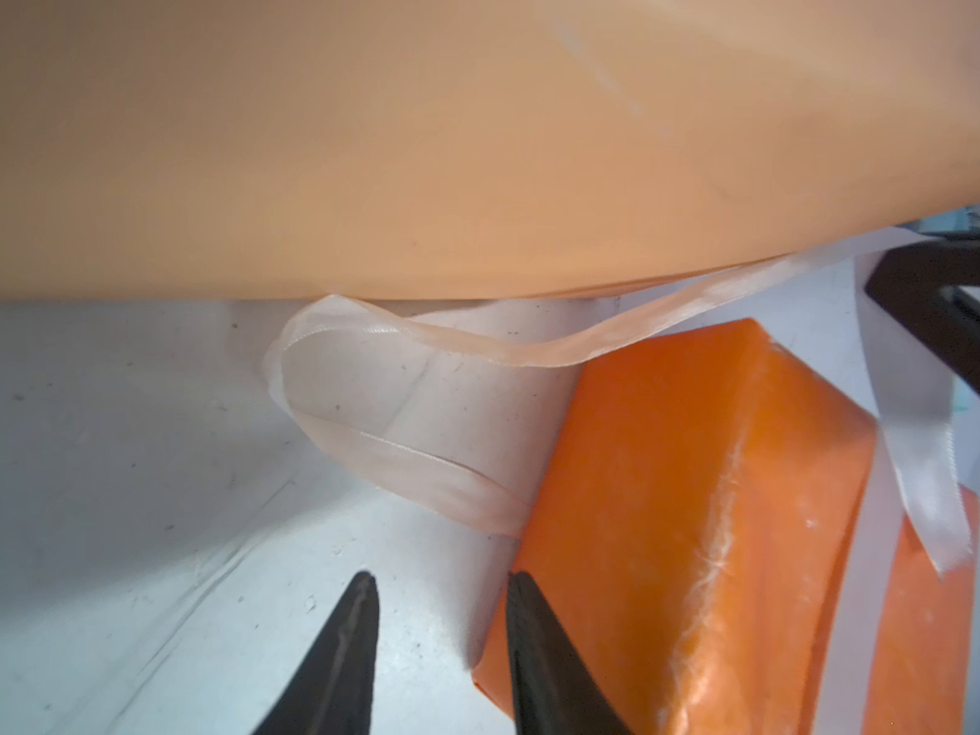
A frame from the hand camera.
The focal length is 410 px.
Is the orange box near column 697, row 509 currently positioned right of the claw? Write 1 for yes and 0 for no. 1
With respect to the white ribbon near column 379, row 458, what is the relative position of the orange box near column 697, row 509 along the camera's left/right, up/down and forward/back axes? right by 92 mm; down by 4 mm; back by 43 mm
